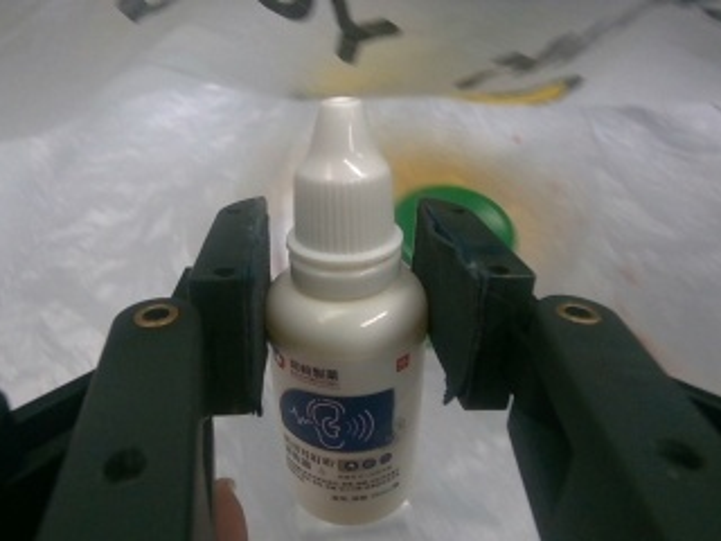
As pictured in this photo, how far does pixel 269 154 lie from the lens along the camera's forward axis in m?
0.237

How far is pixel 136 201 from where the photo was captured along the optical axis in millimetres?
207

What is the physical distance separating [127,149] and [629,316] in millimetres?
232

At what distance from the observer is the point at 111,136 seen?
0.761 feet

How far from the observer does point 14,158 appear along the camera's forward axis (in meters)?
0.215

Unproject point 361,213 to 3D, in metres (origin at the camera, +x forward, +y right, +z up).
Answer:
(0.073, 0.000, 0.009)

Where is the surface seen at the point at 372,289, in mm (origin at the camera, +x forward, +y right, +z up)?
(78, 2, -3)

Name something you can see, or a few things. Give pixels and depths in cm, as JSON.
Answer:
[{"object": "small white dropper bottle", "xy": [345, 339], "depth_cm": 7.9}]

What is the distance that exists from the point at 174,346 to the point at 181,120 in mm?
215

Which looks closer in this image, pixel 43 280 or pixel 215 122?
pixel 43 280

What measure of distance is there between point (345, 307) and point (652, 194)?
0.727ft

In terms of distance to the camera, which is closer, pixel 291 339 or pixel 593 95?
pixel 291 339

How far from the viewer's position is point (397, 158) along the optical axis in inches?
9.69

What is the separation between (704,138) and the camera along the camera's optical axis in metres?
0.274

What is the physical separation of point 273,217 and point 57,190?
9.8 centimetres

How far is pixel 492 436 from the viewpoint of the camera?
16.6 centimetres

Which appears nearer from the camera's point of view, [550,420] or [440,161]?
[550,420]

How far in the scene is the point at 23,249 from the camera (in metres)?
0.184
